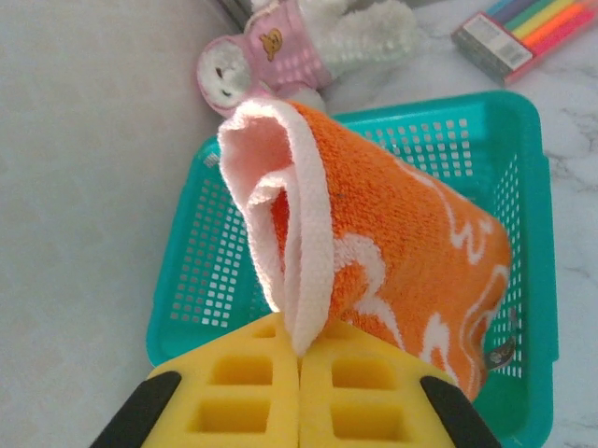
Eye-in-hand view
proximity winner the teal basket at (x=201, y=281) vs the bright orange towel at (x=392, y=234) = The bright orange towel.
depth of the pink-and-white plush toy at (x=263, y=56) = 48.3 cm.
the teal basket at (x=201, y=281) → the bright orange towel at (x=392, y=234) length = 35.2 cm.
